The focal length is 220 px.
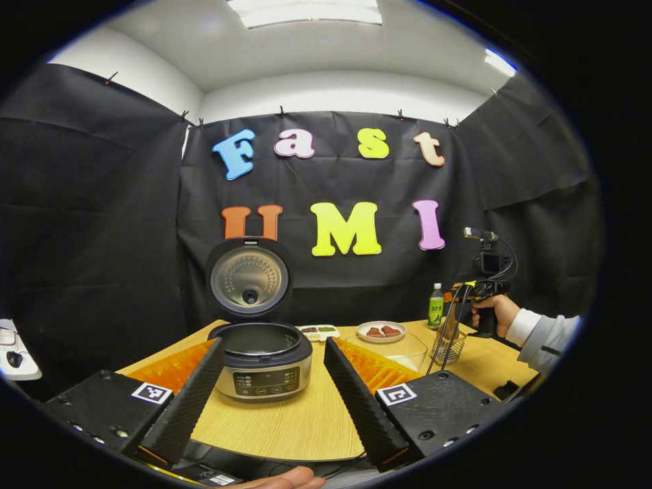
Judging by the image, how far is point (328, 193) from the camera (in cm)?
103.6

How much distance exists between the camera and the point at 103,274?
51.5cm

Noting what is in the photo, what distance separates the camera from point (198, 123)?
3.530 ft

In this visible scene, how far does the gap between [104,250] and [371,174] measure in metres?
1.317

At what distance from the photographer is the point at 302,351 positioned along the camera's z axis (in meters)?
0.351

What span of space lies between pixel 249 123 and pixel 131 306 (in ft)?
4.324

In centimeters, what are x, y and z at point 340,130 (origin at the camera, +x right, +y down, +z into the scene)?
(11.6, -73.6, 108.3)

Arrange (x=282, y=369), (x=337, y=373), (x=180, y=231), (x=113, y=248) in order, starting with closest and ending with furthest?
1. (x=337, y=373)
2. (x=282, y=369)
3. (x=113, y=248)
4. (x=180, y=231)

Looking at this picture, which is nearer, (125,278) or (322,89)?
(125,278)

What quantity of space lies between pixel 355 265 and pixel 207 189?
88.3 cm

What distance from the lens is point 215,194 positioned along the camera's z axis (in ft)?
3.283

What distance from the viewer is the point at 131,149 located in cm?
62.3

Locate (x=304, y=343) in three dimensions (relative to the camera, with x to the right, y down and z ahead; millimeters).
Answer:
(-34, 222, 385)

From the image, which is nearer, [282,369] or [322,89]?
[282,369]

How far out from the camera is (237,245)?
46.0 centimetres

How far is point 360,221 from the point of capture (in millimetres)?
1030

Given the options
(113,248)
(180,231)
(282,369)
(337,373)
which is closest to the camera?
(337,373)

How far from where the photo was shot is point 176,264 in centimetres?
91.3

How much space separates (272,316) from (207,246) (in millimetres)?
676

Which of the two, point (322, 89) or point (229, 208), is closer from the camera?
point (229, 208)

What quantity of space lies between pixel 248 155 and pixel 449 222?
45.25 inches

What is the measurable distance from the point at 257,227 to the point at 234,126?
0.774 metres

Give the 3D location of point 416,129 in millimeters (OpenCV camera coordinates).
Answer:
(619, -810, 1111)
